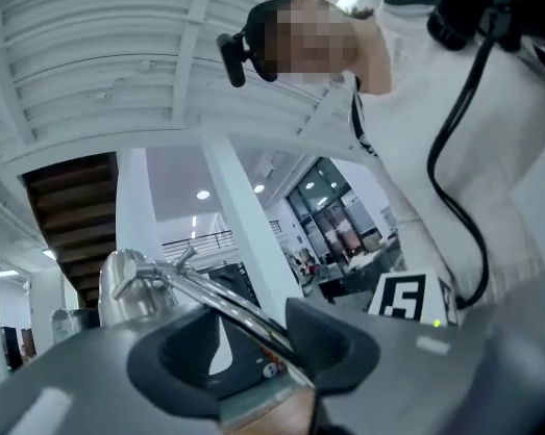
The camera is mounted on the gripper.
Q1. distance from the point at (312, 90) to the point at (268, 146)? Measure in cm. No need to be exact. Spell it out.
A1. ninety-nine centimetres

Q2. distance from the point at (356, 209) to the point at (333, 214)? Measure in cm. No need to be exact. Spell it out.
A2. eighty-three centimetres

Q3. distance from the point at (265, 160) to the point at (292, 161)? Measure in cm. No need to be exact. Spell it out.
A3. one hundred five centimetres

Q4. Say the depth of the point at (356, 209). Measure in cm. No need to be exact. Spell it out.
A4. four hundred seventy-three centimetres

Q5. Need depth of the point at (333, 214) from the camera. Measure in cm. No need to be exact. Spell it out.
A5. five hundred thirty-six centimetres

